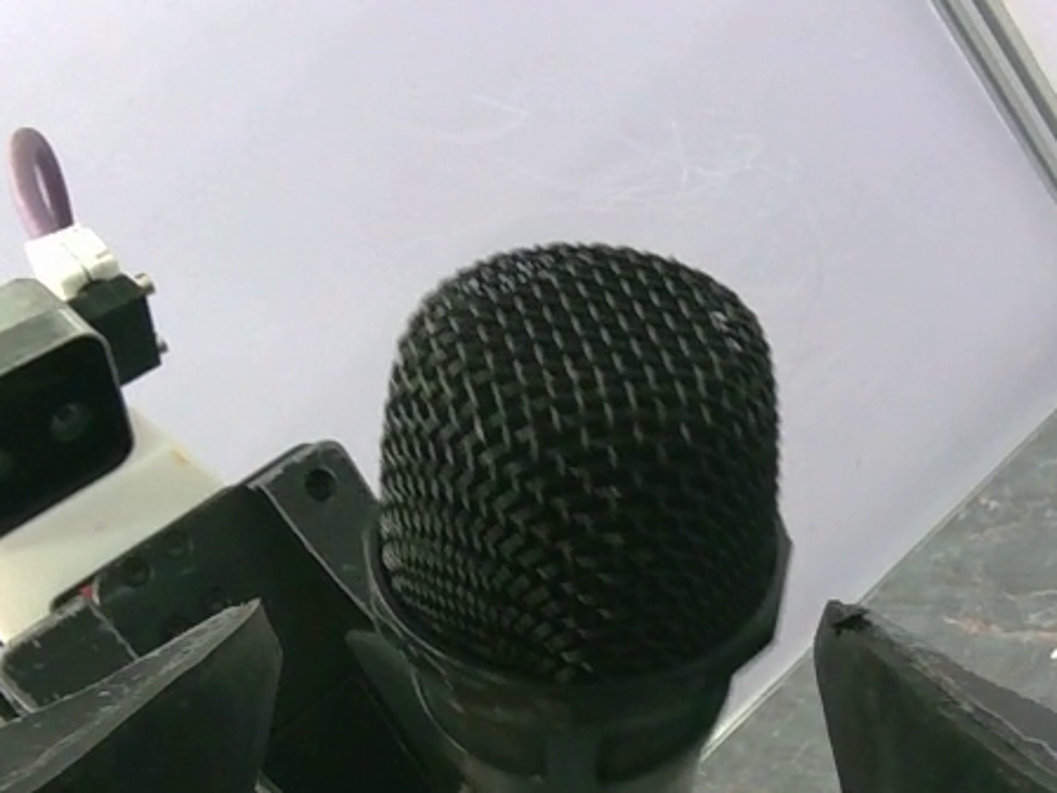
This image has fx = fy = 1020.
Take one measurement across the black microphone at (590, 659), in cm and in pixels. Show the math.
Physical span ~ 3.9 cm
Endpoints: (409, 659), (749, 659)
Apparent span = 749 - 409 = 340 px
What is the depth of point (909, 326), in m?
0.847
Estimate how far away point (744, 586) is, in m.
0.112
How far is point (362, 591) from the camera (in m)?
0.227
